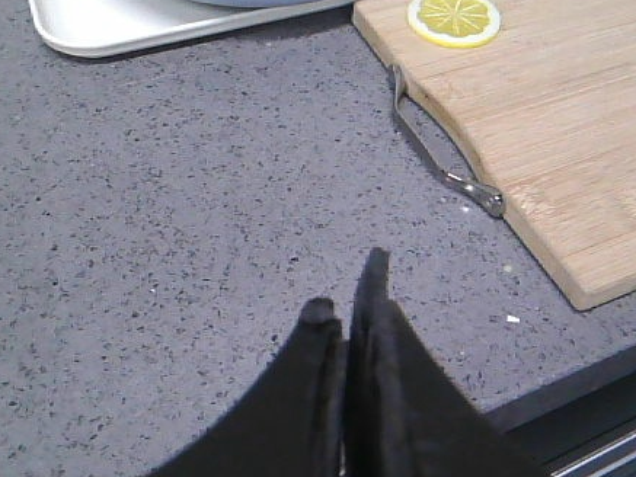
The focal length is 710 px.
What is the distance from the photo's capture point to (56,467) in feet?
0.900

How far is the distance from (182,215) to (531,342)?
17.2 centimetres

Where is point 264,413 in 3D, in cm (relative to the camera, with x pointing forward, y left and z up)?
(8.4, 0.6, -2.0)

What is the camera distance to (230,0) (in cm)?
41.8

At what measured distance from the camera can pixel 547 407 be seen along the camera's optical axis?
31.2 centimetres

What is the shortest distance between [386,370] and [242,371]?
8.21 inches

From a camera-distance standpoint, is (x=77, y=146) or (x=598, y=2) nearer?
(x=77, y=146)

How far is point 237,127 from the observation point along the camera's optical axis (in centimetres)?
38.9

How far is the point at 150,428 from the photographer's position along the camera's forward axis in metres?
0.283

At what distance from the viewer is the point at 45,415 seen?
0.939ft

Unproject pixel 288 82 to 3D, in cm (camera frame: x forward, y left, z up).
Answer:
(41.3, 1.7, 9.1)

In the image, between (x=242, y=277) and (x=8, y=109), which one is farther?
(x=8, y=109)

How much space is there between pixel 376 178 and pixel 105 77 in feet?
0.554

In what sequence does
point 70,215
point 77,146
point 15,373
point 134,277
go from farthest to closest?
point 77,146, point 70,215, point 134,277, point 15,373

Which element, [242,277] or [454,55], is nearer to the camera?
[242,277]

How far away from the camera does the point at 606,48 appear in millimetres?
413

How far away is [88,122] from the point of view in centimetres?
38.8

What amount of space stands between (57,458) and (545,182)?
244 millimetres

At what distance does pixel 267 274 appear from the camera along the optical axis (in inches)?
12.92

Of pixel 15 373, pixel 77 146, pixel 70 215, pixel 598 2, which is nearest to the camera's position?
pixel 15 373

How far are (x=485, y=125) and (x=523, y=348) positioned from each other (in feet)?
0.410

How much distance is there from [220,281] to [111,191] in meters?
0.079

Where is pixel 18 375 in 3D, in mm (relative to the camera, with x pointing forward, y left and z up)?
(297, 118, -54)
